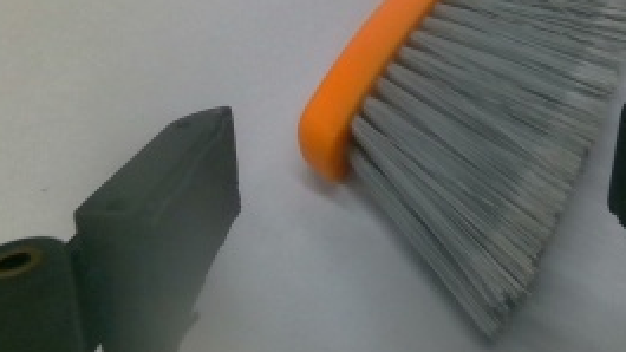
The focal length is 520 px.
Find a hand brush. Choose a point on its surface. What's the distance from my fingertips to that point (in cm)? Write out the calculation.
Where the fingertips would meet: at (420, 133), depth ~ 11.2 cm
Hand brush: at (459, 105), depth ~ 14.7 cm
Ahead = object depth - fingertip depth = 14.7 - 11.2 = 3.5 cm
Right of the fingertips ~ 1.4 cm
Down from the fingertips ~ -0.6 cm
Distance = sqrt(ahead**2 + right**2 + down**2) = sqrt(3.5**2 + 1.4**2 + (-0.6)**2) = 3.8 cm
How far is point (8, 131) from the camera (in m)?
0.176
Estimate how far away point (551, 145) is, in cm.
13.9
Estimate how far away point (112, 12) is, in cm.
21.4
